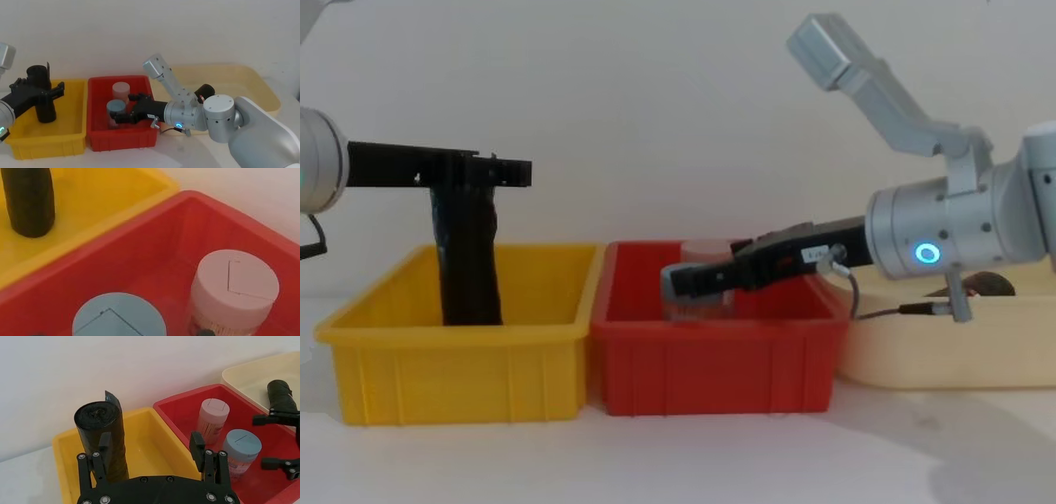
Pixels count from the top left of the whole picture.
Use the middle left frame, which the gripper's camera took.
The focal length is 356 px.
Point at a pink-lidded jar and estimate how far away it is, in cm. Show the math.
Pixel: (232, 294)
Edges: (190, 298), (263, 321)
Size in the image = √((263 − 190)² + (321 − 298)²) = 77 px
Physical size ≈ 4.7 cm
Distance = focal length × physical size ÷ size in the image = 356 × 4.7 ÷ 77 = 21.7 cm
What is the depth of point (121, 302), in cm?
20.0
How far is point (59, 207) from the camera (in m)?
0.419
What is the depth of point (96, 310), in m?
0.195
